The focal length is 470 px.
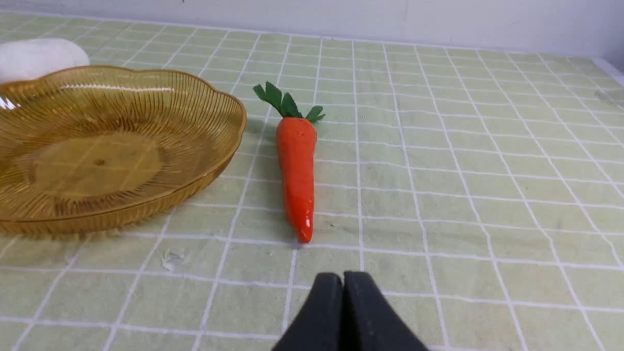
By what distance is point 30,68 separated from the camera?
465mm

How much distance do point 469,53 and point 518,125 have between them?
0.238 meters

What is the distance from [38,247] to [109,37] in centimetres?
45.0

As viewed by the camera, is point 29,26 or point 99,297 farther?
point 29,26

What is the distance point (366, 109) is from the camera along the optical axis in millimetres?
537

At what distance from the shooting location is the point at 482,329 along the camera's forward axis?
0.285 m

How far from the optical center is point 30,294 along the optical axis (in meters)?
0.291

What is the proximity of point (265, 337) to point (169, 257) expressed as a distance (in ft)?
0.311

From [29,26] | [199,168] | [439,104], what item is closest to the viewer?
[199,168]

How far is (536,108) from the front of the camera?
56.2cm

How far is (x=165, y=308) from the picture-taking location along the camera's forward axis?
0.287 m

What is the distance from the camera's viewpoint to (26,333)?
26.8cm

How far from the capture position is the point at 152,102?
1.578 feet

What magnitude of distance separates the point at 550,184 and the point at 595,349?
7.23 inches

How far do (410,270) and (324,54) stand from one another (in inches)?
17.05

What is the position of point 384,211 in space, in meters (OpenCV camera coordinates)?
(0.059, 0.029, 0.378)

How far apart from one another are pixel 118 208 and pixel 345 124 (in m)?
0.262

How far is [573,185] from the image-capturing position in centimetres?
42.4

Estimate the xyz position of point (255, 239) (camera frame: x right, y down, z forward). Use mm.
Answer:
(-41, 47, 342)

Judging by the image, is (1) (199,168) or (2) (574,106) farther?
(2) (574,106)

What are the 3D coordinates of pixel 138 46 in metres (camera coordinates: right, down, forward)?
(-0.241, -0.179, 0.665)

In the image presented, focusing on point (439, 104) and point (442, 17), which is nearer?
point (439, 104)

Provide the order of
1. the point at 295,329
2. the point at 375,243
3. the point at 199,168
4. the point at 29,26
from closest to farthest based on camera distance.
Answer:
the point at 295,329 < the point at 375,243 < the point at 199,168 < the point at 29,26
